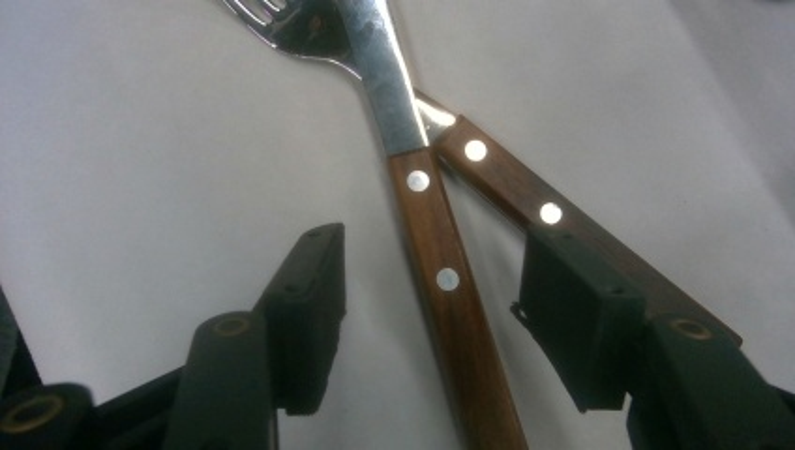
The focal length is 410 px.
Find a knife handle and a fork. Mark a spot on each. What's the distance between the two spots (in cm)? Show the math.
Knife handle: pixel (479, 392), depth ≈ 10.7 cm
Fork: pixel (338, 32), depth ≈ 12.5 cm
Offset in the image plane ≈ 11.1 cm
Depth offset = 12.5 - 10.7 = 1.8 cm
Total distance = √(offset in the image plane² + depth offset²) = √(11.1² + 1.8²) = 11.2 cm
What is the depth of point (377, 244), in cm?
12.2
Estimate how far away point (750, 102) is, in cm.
12.3
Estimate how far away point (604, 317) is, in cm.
6.6
